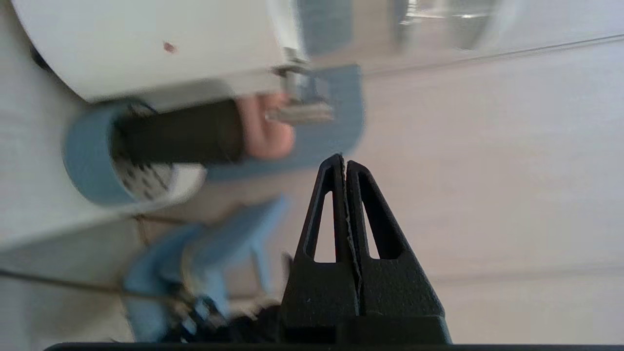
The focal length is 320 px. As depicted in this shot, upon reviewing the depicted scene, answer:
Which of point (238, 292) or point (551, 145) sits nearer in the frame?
point (551, 145)

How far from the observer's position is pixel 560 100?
1159mm

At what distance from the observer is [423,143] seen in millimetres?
1230

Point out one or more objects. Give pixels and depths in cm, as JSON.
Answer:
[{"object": "cup", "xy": [180, 131], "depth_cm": 34.7}, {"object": "tap", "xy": [300, 109], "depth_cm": 35.2}]

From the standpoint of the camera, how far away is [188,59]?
320 millimetres

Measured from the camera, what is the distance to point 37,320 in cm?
102.3

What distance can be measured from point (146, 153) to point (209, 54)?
13.7 centimetres

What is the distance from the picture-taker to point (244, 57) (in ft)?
1.057

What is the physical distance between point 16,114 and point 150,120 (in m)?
0.112

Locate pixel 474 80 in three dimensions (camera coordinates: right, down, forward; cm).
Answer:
(60.5, -37.0, 118.0)

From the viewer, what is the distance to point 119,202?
36.0 cm

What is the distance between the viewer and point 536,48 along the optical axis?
114.7cm

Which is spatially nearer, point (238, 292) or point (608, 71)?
point (608, 71)

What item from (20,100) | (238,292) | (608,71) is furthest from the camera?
(238,292)

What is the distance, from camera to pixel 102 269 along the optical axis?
1295 millimetres

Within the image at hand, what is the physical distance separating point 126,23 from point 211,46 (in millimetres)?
78

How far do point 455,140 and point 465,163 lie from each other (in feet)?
0.323

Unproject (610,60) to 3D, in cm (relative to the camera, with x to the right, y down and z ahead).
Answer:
(106.7, -42.7, 112.6)
